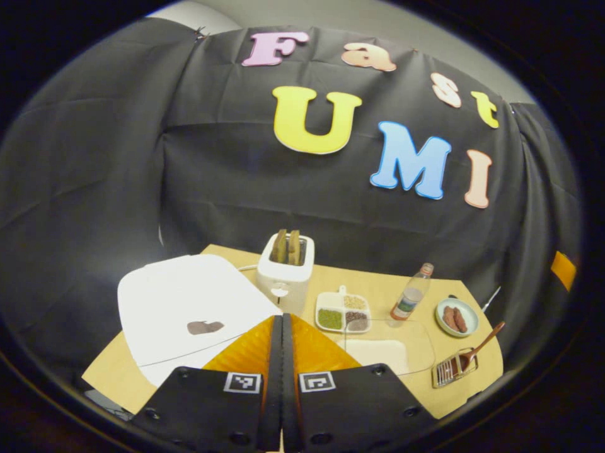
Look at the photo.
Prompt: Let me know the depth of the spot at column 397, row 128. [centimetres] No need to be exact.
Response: 69 centimetres

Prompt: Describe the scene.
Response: A gripper reaches toward a table set with a toaster, a divided dish, a bottle, a bowl of food and a slotted utensil. A dark curtain hangs behind it with large colourful letters attached.

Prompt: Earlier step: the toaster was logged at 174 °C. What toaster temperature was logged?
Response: 174 °C

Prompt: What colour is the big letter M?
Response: The letter M is blue.

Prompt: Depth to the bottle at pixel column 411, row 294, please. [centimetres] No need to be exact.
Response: 46 centimetres

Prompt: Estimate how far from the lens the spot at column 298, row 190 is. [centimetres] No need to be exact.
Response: 83 centimetres

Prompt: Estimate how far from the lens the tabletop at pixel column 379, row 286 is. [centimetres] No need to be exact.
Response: 72 centimetres

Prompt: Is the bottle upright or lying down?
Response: The bottle is standing upright.

